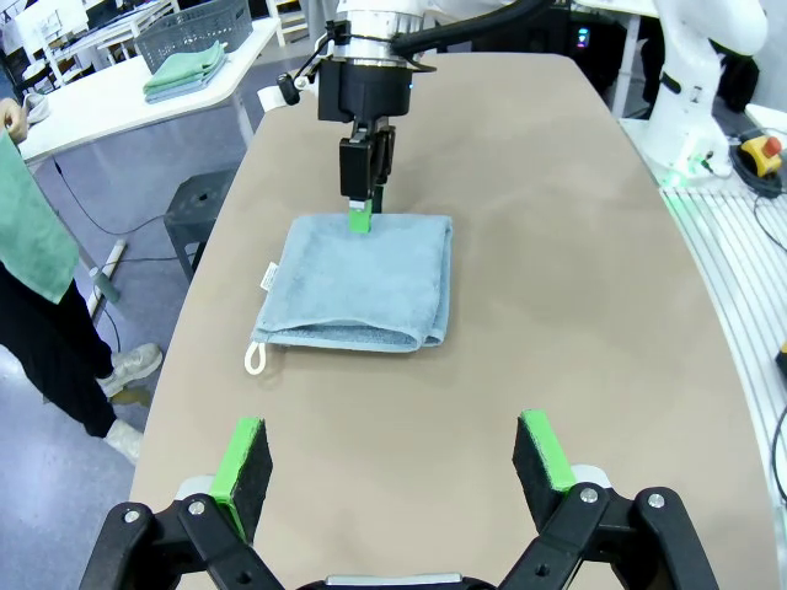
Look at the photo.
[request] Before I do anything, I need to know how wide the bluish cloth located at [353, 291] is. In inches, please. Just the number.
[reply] 7.1
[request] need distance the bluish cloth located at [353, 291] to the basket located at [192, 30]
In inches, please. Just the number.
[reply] 40.1
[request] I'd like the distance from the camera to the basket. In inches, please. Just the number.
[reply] 37.7
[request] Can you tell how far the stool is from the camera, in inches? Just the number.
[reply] 51.9
